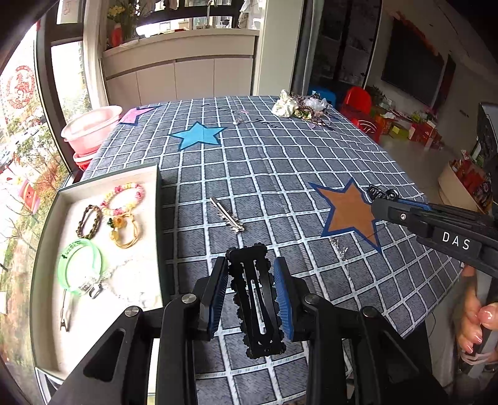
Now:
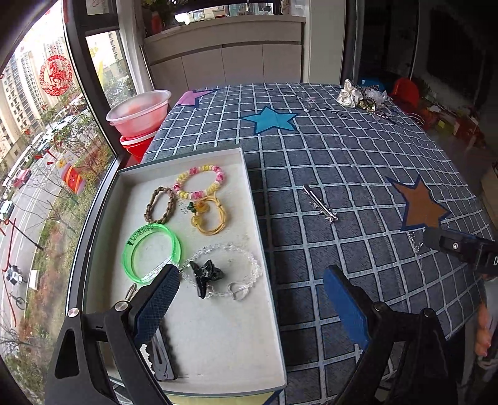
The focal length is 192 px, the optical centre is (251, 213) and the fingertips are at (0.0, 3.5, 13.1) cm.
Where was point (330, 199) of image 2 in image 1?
[239, 210]
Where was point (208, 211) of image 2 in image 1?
[125, 226]
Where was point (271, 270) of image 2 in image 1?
[175, 281]
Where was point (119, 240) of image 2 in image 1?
[57, 256]
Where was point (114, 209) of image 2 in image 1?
[55, 226]
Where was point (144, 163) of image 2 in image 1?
[80, 182]
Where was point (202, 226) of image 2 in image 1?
[119, 240]
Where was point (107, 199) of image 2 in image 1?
[49, 217]
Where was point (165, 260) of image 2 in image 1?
[90, 272]
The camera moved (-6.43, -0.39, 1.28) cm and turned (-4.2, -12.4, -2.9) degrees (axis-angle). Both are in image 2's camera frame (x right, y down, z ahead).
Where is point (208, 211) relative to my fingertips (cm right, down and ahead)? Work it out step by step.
Same point in image 1: (125, 226)
Lens distortion: too large to triangulate
Depth by eye ≈ 23.6 cm
Right of the camera = (x − centre x) × depth ÷ focal length = (208 − 251) × 23.6 ÷ 192 = -5.3 cm
Down from the camera = (y − centre y) × depth ÷ focal length = (211 − 213) × 23.6 ÷ 192 = -0.2 cm
From the fingertips = (right, down, depth) − fingertips = (-5.3, -0.2, 23.6) − (0.0, 3.5, 13.1) = (-5.3, -3.7, 10.5) cm
Is that point where the fingertips would close? no
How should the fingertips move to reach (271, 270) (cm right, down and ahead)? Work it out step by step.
Same point in image 1: (175, 281)
Lens distortion: too large to triangulate
Depth by eye ≈ 19.3 cm
Right of the camera ≈ 2.1 cm
Down from the camera ≈ 6.0 cm
From the fingertips = (right, down, depth) − fingertips = (2.1, 6.0, 19.3) − (0.0, 3.5, 13.1) = (2.1, 2.5, 6.2) cm
Is that point where the fingertips would close? no
